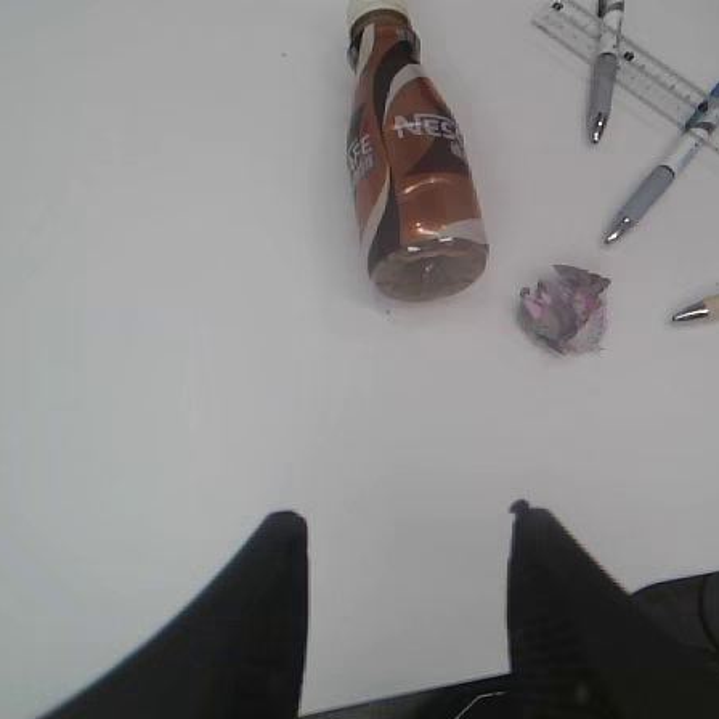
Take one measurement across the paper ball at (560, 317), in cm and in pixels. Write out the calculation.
True size ≈ 4.5 cm
Opposite edges: (557, 353), (566, 265)
Apparent size = √((566 - 557)² + (353 - 265)²) = 88 px
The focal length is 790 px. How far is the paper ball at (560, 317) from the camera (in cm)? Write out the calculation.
Depth = focal length · true size / apparent size = 790 · 4.5 / 88 = 40.4 cm
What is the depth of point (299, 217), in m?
0.403
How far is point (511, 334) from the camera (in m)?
0.390
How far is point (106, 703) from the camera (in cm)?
7.1
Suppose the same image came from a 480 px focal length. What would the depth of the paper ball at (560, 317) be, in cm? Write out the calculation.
Depth = focal length · true size / apparent size = 480 · 4.5 / 88 = 24.5 cm
